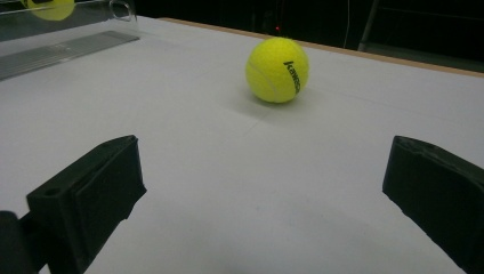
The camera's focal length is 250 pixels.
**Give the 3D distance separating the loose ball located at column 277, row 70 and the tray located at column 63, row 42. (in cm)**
32.4

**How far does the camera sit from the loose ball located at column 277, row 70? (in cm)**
23.2

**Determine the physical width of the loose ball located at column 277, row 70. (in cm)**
6.2

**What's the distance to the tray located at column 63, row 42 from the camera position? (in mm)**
354

